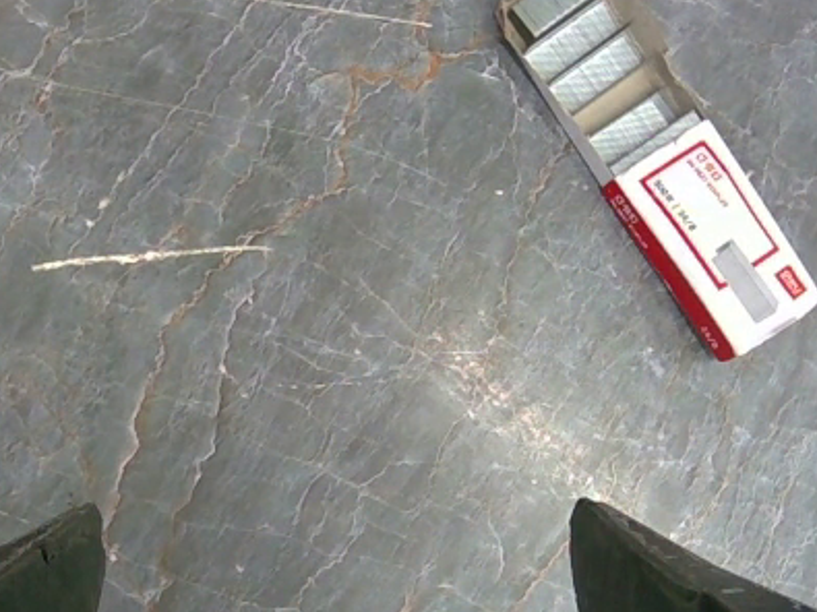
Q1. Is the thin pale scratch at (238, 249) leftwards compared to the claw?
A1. yes

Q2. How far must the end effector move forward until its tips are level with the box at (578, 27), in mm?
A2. approximately 183 mm

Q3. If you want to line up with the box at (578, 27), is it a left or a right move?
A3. right

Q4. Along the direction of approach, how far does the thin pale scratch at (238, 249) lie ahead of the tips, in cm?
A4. approximately 11.7 cm

